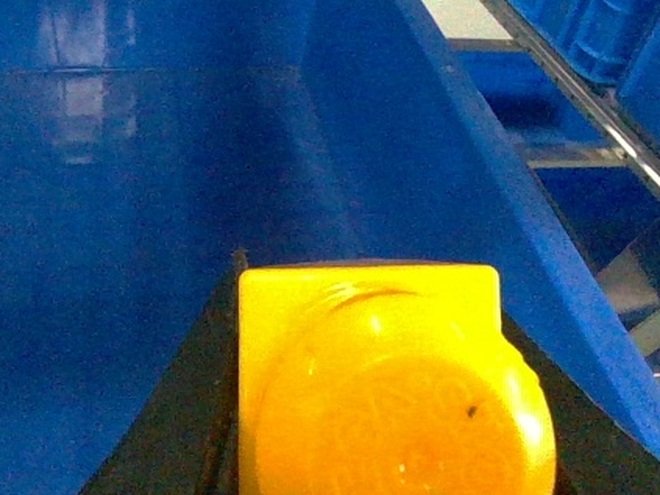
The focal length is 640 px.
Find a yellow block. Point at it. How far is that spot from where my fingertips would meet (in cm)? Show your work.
Where the fingertips would meet: at (342, 300), depth ≈ 10.0 cm
Yellow block: at (389, 391), depth ≈ 6.1 cm
Forward = object depth - fingertip depth = 6.1 - 10.0 = -3.9 cm
Right of the fingertips ≈ 0.1 cm
Down from the fingertips ≈ 0.0 cm
Straight-line distance = √(forward² + right² + down²) = √((-3.9)² + 0.1² + 0.0²) = 3.9 cm
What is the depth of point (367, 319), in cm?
6.5
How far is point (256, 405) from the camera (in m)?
0.069
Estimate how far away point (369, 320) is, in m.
0.065
